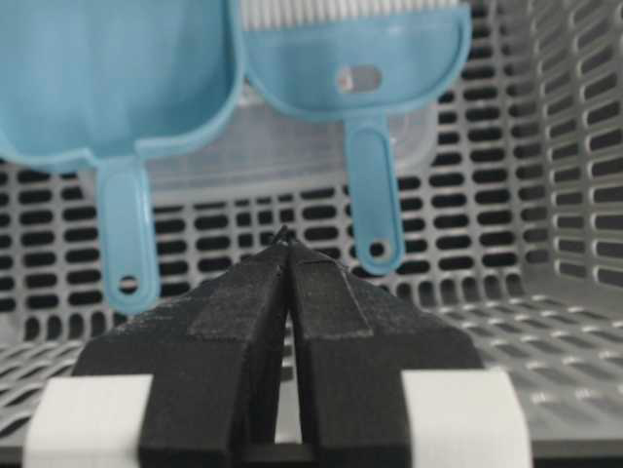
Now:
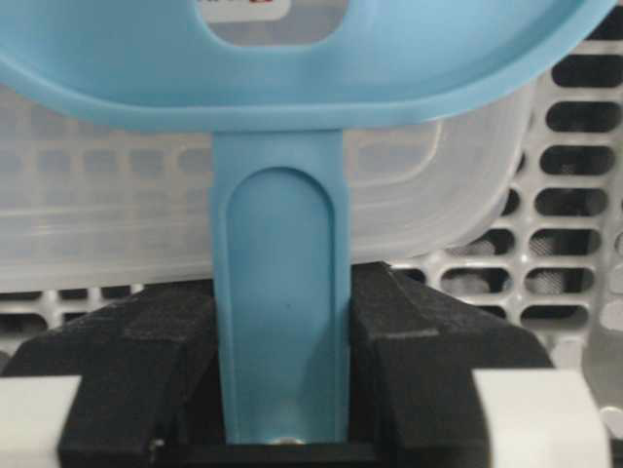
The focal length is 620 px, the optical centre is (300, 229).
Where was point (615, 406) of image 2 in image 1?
[540, 295]
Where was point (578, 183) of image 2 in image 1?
[494, 186]
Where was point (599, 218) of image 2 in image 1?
[509, 203]
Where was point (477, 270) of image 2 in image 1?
[456, 238]
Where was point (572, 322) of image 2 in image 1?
[512, 263]
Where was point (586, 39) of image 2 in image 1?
[482, 122]
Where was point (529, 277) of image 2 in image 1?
[483, 240]
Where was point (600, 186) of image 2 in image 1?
[505, 187]
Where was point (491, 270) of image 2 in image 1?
[463, 237]
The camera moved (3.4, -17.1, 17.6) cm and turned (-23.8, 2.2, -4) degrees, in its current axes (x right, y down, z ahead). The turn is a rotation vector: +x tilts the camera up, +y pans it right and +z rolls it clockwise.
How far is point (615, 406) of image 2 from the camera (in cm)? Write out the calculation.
In image 1: (540, 295)
Lens distortion: small
Without the rotation = (540, 295) rotated by (23.8, -2.2, 4) degrees = (525, 49)
Shift in y = 49 − 406 = -357 px
Pixels from centre = 49 − 229 = -180 px
Depth = (focal length × move down − pixels from centre × move ahead) / shift = (620 × (-17.1) − (-180) × 17.6) / (-357) = (-10602 − (-3168)) / (-357) = -7434 / (-357) = 20.8 cm
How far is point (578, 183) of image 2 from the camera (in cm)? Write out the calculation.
In image 1: (494, 186)
Lens distortion: small
Without the rotation = (494, 186) rotated by (23.8, -2.2, 4) degrees = (502, -79)
Shift in y = -79 − 183 = -262 px
Pixels from centre = -79 − 229 = -308 px
Depth = (focal length × move down − pixels from centre × move ahead) / shift = (620 × (-17.1) − (-308) × 17.6) / (-262) = (-10602 − (-5420.8)) / (-262) = -5181.2 / (-262) = 19.8 cm
